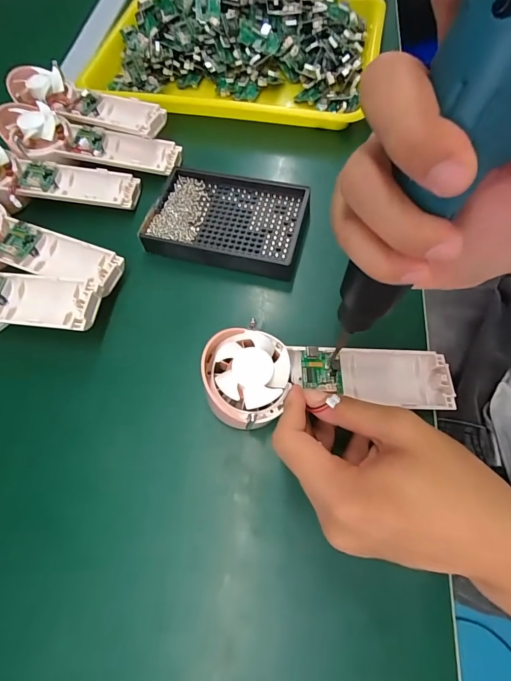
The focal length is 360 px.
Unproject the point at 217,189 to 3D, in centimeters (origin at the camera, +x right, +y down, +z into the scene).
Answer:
(-3.7, -14.8, 33.8)

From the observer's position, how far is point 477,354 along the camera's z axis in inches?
13.56

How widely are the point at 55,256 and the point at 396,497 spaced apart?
313 mm

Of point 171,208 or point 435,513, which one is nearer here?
point 435,513

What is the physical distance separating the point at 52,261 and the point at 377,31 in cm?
46.8

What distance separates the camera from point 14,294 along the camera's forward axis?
28.7cm

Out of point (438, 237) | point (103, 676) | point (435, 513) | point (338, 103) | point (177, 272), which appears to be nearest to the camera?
point (438, 237)

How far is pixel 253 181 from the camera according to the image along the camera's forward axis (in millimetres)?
332

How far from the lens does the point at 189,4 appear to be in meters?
0.390

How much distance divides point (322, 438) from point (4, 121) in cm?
40.4

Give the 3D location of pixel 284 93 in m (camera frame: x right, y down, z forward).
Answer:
(0.034, -0.292, 0.404)

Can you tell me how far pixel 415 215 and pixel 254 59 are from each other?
1.267 ft

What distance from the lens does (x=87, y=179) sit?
13.58 inches

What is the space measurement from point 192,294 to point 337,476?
0.667 feet

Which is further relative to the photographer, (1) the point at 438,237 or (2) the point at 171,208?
(2) the point at 171,208

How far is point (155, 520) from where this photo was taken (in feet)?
0.879

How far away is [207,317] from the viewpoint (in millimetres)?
332

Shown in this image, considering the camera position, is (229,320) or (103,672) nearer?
(103,672)

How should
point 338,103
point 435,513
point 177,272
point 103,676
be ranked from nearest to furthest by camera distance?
1. point 435,513
2. point 103,676
3. point 177,272
4. point 338,103

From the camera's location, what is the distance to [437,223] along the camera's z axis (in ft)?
0.435

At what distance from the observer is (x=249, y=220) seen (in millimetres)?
324

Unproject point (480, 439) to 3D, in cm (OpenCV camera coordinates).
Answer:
(19.7, 8.5, 32.8)

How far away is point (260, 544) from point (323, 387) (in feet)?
0.359
